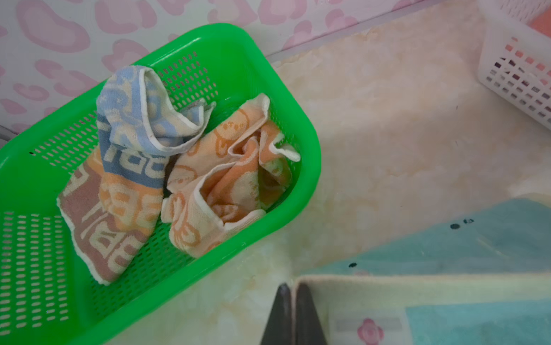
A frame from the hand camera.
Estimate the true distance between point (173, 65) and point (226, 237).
~22.5 cm

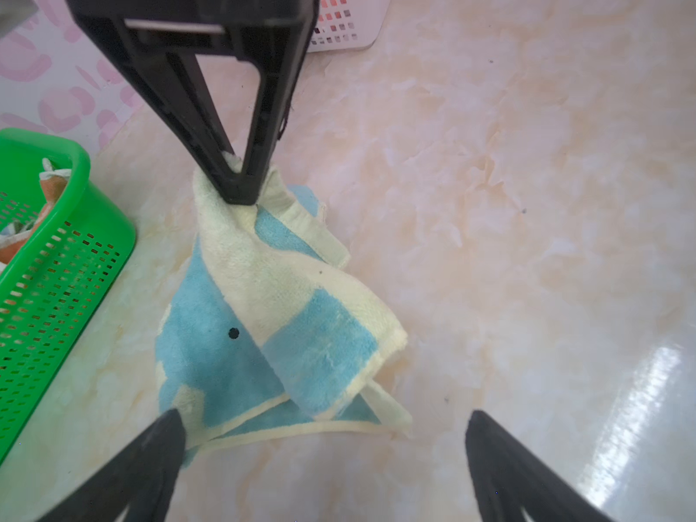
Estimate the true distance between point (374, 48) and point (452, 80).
~10.8 cm

